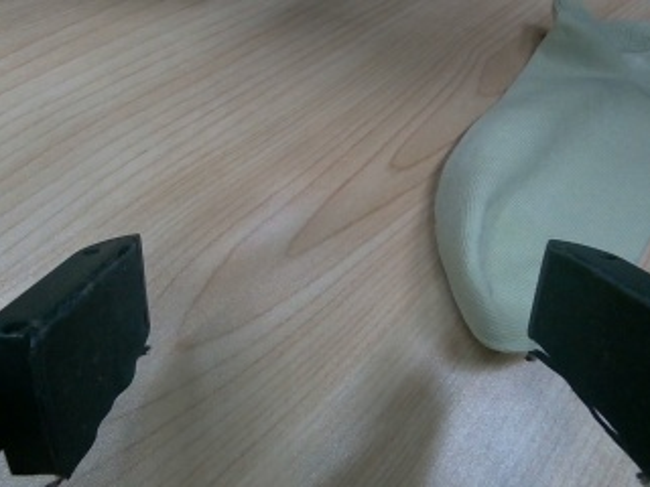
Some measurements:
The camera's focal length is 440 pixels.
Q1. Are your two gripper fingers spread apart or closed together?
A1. Spread apart

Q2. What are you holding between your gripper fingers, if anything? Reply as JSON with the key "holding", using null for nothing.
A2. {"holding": null}

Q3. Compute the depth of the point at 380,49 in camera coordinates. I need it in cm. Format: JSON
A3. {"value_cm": 18.5}

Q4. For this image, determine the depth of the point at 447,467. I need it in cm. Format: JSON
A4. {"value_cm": 10.7}

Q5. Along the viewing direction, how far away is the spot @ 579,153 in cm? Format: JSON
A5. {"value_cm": 17.2}

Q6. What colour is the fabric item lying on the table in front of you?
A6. Pale green

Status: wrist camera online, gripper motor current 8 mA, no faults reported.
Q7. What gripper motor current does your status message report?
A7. The gripper motor current is reported as 8 mA.

